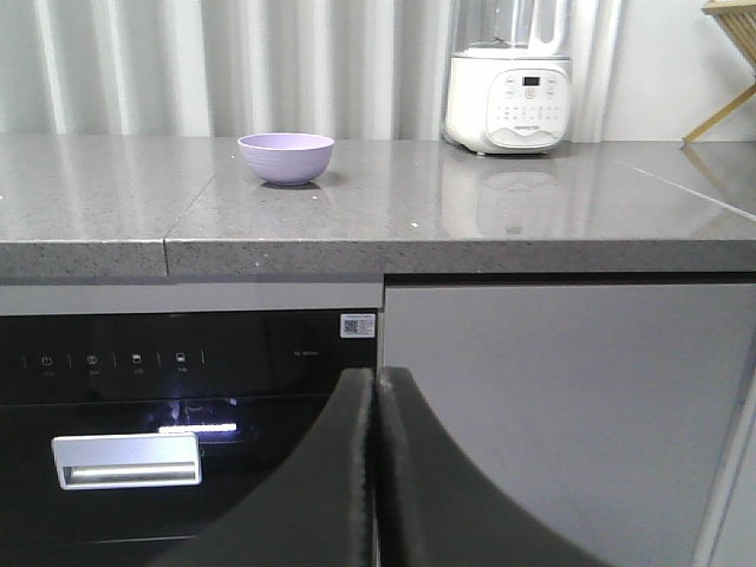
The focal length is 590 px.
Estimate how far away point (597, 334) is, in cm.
69.6
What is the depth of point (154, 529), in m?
0.750
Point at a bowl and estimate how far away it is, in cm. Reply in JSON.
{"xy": [285, 158], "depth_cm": 77.2}
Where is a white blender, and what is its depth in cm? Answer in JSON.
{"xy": [508, 103], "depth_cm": 100.4}
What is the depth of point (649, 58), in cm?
120.9
